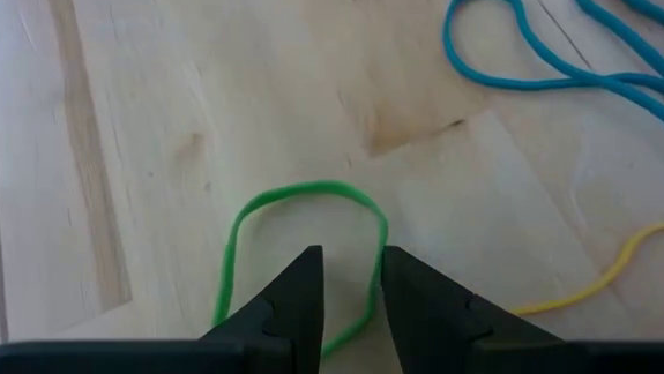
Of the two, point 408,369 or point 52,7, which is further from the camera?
point 52,7

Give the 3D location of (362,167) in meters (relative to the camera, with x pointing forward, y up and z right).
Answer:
(0.122, 0.006, 0.010)

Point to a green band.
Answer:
[229, 263]

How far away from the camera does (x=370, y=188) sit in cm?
11.9

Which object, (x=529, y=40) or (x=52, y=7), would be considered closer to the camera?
(x=529, y=40)

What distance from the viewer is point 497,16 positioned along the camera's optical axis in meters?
0.135

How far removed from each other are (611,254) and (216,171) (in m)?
0.122

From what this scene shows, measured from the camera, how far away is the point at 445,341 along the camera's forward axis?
6.6 centimetres

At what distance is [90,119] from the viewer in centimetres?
14.1

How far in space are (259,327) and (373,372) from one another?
0.180ft

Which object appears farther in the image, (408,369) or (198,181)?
(198,181)

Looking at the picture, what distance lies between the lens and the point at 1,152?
0.141 metres

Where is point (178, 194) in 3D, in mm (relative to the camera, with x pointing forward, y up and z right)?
(126, -3, -53)

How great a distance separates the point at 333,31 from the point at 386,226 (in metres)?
0.076

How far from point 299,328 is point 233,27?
0.126 m

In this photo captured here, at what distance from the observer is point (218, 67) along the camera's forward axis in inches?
5.57

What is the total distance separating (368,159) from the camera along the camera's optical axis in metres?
0.122

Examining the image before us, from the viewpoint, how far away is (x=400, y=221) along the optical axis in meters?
0.115
